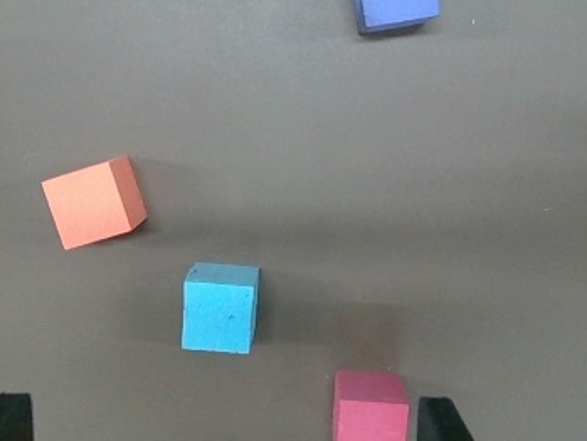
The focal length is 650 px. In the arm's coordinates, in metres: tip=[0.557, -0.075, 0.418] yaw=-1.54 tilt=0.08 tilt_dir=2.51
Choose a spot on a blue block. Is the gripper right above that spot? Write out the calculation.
Blue block: at (221, 292)
Going straight down, the gripper lands at: (280, 164)
Gap right in the picture ≈ -0.048 m
Gap up in the picture ≈ -0.097 m
Picture right, in the arm's axes = (cos(yaw), sin(yaw)) = (cos(-1.54), sin(-1.54)) = (0.031, -1.000)
Picture up, in the arm's axes = (-sin(yaw), cos(yaw)) = (1.000, 0.031)
Move = gap right × picture right + gap up × picture up = -0.048 × (0.031, -1.000) + (-0.097) × (1.000, 0.031) = (-0.098, 0.045) m
New position = tip + move = (0.557, -0.075) + (-0.098, 0.045) = (0.459, -0.030) m
Length of the move = √((-0.098)² + 0.045²) = 0.108 m
Lined up (within 0.02 m)? 0.108 ≥ 0.02, so no
